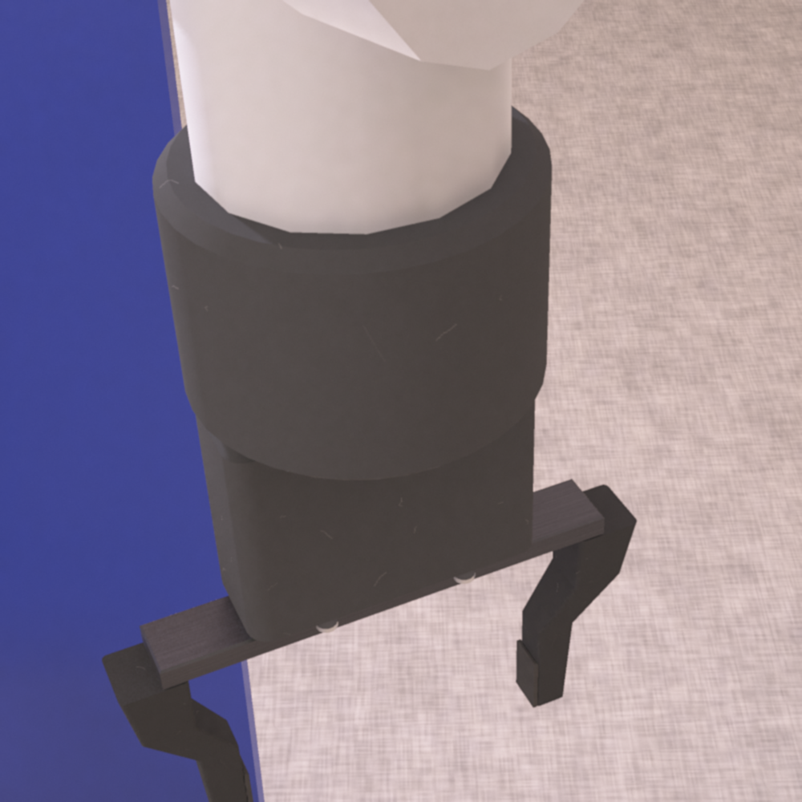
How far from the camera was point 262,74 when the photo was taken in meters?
0.240

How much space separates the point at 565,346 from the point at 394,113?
7.221ft

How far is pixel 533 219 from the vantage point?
0.879ft

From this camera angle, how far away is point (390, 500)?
31.7 centimetres

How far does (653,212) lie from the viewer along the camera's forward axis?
2739mm

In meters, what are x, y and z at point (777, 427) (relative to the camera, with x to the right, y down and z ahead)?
(0.565, 0.039, 2.261)

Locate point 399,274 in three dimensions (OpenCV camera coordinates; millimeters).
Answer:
(0, -21, 253)

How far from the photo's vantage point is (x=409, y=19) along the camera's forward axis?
8.37 inches

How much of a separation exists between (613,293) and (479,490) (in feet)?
7.376

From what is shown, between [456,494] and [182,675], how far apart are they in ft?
0.236

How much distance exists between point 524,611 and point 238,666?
0.422m

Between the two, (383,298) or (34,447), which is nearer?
(383,298)

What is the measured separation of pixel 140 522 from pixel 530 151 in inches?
18.73

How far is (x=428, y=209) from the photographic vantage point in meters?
0.257

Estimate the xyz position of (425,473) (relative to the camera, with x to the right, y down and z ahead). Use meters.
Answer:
(0.005, 0.015, 0.317)

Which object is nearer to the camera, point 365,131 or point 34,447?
point 365,131

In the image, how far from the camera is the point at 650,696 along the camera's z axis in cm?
186.4

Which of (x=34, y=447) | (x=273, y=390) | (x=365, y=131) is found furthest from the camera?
(x=34, y=447)

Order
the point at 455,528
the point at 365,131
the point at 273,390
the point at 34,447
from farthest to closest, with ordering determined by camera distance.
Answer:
1. the point at 34,447
2. the point at 455,528
3. the point at 273,390
4. the point at 365,131

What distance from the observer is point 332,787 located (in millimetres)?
1767

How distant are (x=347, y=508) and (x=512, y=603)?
5.585 ft

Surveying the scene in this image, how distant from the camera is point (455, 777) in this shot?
1.774 m

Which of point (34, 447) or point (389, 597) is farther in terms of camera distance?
point (34, 447)
